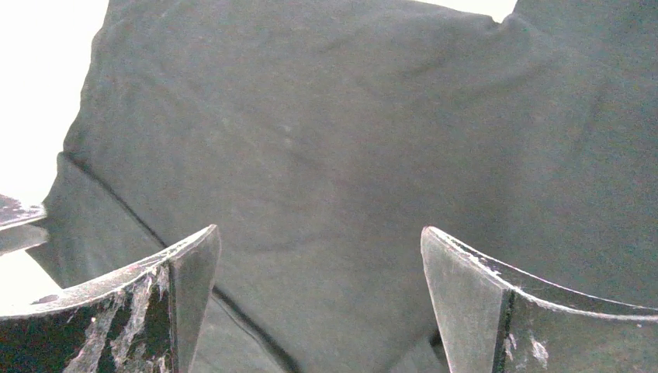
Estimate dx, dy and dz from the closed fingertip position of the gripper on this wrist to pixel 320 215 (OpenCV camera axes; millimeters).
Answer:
(-2, -1, 96)

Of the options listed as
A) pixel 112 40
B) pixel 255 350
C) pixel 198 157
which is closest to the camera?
pixel 255 350

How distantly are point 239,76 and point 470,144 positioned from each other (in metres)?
0.197

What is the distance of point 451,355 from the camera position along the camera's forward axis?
0.375 feet

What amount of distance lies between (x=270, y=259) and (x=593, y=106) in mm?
228

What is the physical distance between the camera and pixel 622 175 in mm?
172

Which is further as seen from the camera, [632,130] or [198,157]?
[198,157]

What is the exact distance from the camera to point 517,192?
192 mm

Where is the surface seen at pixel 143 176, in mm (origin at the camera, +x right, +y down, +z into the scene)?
(-185, -12, 333)

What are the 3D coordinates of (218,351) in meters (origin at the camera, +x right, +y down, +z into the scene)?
(-0.092, 0.135, 0.276)

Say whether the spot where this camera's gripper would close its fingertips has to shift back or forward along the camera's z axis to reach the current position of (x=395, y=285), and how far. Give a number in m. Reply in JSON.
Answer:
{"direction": "forward", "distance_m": 0.069}

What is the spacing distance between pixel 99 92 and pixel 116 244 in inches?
6.89

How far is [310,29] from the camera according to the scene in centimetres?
26.1

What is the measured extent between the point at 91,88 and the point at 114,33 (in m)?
0.068

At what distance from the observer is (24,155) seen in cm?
43.9

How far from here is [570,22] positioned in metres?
0.187

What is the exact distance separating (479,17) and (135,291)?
0.231 meters

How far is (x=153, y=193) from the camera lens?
0.325 metres

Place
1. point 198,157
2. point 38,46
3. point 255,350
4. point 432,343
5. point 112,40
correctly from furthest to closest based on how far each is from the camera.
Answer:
point 38,46, point 112,40, point 198,157, point 255,350, point 432,343

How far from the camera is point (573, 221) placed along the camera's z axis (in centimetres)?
17.9

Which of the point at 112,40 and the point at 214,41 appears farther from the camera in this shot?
the point at 112,40

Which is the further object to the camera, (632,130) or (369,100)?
(369,100)

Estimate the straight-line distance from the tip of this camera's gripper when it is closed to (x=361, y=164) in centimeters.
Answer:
9.7

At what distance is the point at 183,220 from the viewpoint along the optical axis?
305 millimetres

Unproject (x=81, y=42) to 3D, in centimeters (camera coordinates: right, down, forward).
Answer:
(-30.0, -17.7, 40.2)

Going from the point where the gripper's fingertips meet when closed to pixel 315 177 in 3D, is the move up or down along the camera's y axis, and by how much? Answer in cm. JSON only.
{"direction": "up", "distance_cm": 2.9}

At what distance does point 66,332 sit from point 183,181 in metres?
0.265
